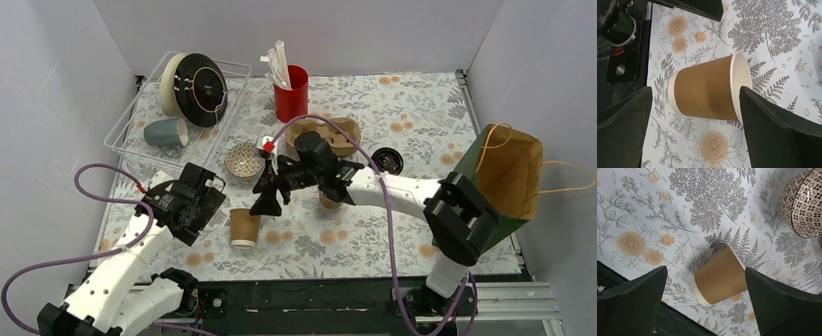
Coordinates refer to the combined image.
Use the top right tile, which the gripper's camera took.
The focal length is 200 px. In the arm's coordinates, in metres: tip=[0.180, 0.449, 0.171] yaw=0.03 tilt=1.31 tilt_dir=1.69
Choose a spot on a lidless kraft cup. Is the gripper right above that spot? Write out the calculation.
Lidless kraft cup: pixel (704, 94)
Where the gripper would land: (717, 109)
Offset right in the picture ≈ -0.013 m
Offset up in the picture ≈ 0.015 m
Picture right, in the arm's axes = (cos(yaw), sin(yaw)) = (cos(0.03), sin(0.03)) = (1.000, 0.030)
Picture up, in the arm's axes = (-sin(yaw), cos(yaw)) = (-0.030, 1.000)
Move = offset right × picture right + offset up × picture up = -0.013 × (1.000, 0.030) + 0.015 × (-0.030, 1.000) = (-0.013, 0.015) m
New position = tip + move = (0.180, 0.449) + (-0.013, 0.015) = (0.167, 0.464) m
Length of the move = √((-0.013)² + 0.015²) = 0.01985 m
Lined up (within 0.02 m)? 0.01985 < 0.02, so yes
